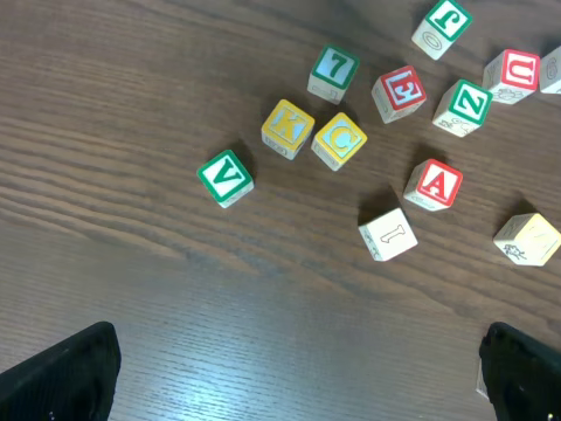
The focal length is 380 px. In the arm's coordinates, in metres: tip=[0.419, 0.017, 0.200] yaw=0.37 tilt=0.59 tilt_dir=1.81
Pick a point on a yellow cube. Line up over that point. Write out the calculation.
Yellow cube: pixel (339, 139)
Where the gripper would land: (273, 288)
Error right in the picture ~ 0.047 m
Error up in the picture ~ 0.112 m
Picture right, in the arm's axes = (cos(yaw), sin(yaw)) = (cos(0.37), sin(0.37)) = (0.932, 0.362)
Picture up, in the arm's axes = (-sin(yaw), cos(yaw)) = (-0.362, 0.932)
Move = error right * picture right + error up * picture up = 0.047 * (0.932, 0.362) + 0.112 * (-0.362, 0.932) = (0.003, 0.121) m
Goal = tip + move = (0.419, 0.017) + (0.003, 0.121) = (0.422, 0.138) m
Length of the move = sqrt(0.003**2 + 0.121**2) = 0.121 m
Lined up before moving (within 0.02 m)? 0.121 >= 0.02, so no
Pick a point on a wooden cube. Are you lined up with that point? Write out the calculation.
Wooden cube: pixel (530, 240)
Where the gripper would land: (273, 288)
Error right in the picture ~ 0.192 m
Error up in the picture ~ 0.038 m
Picture right, in the arm's axes = (cos(yaw), sin(yaw)) = (cos(0.37), sin(0.37)) = (0.932, 0.362)
Picture up, in the arm's axes = (-sin(yaw), cos(yaw)) = (-0.362, 0.932)
Move = error right * picture right + error up * picture up = 0.192 * (0.932, 0.362) + 0.038 * (-0.362, 0.932) = (0.165, 0.105) m
Goal = tip + move = (0.419, 0.017) + (0.165, 0.105) = (0.584, 0.122) m
Length of the move = sqrt(0.165**2 + 0.105**2) = 0.196 m
Lined up (within 0.02 m)? 0.196 >= 0.02, so no
